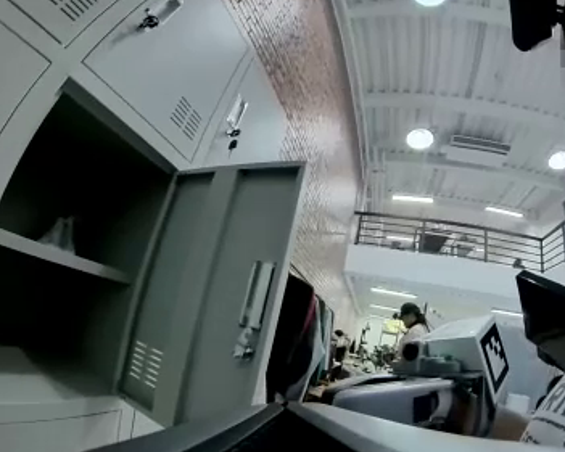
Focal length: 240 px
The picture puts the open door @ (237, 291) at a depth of 0.31 meters.
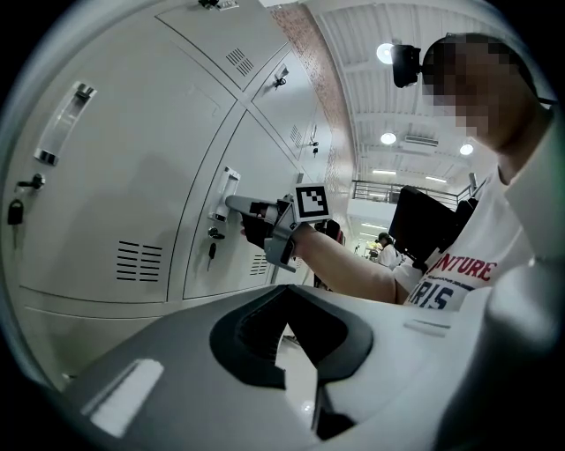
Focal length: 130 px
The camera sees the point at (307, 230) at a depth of 0.23 meters.
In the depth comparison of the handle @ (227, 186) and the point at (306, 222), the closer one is the point at (306, 222).
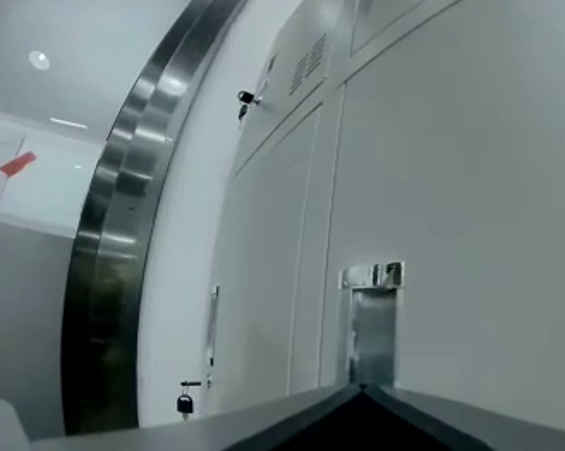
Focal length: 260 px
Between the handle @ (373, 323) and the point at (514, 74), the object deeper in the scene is the handle @ (373, 323).
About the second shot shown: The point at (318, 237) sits 0.23 meters from the camera.
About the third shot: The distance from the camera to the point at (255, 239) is 0.27 meters.
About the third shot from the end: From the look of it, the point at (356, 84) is 4.34 meters from the camera.
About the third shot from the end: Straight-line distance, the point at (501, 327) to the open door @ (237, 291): 0.31 meters.
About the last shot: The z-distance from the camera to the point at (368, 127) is 0.15 meters.
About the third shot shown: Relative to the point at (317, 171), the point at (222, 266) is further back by 0.19 meters.
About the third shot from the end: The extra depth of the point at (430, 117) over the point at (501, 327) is 4.65 meters.
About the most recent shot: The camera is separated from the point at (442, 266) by 0.08 meters.
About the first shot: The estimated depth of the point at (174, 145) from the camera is 0.44 meters.
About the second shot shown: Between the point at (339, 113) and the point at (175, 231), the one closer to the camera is the point at (175, 231).
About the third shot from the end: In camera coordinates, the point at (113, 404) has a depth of 0.28 meters.
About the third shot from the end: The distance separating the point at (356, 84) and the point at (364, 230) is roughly 3.16 meters.
